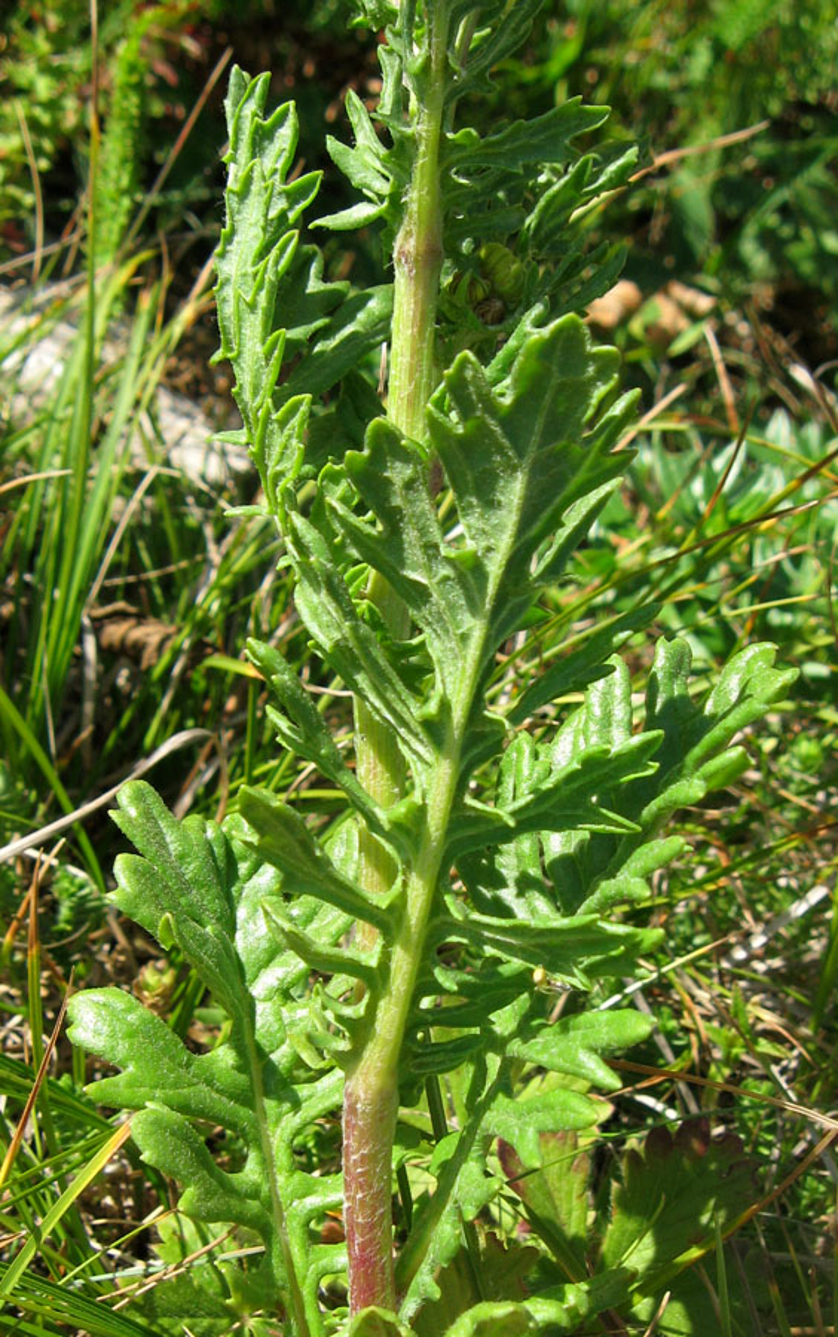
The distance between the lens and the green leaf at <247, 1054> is 29.8 centimetres.
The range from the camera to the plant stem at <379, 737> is 28.4 centimetres.
